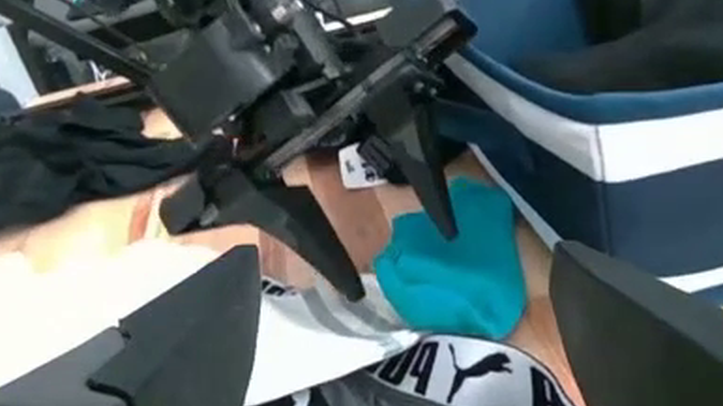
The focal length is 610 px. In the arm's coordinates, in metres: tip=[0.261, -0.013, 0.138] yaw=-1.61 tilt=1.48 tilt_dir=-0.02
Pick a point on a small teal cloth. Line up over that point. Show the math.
Small teal cloth: at (459, 264)
Going straight down, the gripper lands: below the image
Error right in the image: about 0.014 m
Error up in the image: about 0.187 m
Image right, in the arm's axes = (cos(yaw), sin(yaw)) = (cos(-1.61), sin(-1.61)) = (-0.039, -0.999)
Image up, in the arm's axes = (-sin(yaw), cos(yaw)) = (0.999, -0.039)
Move = error right * image right + error up * image up = 0.014 * (-0.039, -0.999) + 0.187 * (0.999, -0.039) = (0.186, -0.021) m
Target = tip + move = (0.261, -0.013) + (0.186, -0.021) = (0.447, -0.034) m
Distance to move = sqrt(0.186^2 + (-0.021)^2) = 0.187 m
Lined up before moving (within 0.02 m)? 0.187 >= 0.02, so no
